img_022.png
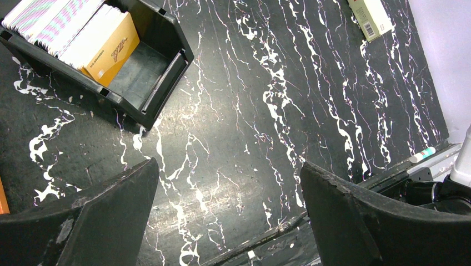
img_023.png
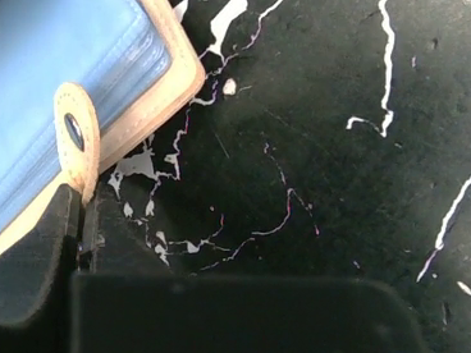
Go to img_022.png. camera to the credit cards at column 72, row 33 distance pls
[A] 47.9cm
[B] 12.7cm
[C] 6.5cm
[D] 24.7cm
D
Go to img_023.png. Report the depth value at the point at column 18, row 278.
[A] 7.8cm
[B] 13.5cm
A
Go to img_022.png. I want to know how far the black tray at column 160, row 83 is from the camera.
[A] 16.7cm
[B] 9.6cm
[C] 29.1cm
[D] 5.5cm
C
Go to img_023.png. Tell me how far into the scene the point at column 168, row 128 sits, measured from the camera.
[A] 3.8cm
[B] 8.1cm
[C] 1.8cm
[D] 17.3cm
D
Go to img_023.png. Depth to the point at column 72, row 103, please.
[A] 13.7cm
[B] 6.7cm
A
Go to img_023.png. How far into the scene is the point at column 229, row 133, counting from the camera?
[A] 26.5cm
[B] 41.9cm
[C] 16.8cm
C
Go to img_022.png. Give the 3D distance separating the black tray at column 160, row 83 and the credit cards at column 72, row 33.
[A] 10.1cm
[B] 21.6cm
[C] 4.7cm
A
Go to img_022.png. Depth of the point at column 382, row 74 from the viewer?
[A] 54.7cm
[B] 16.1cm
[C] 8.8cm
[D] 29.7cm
A
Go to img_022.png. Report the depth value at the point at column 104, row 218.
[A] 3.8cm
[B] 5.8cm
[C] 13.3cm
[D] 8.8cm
D
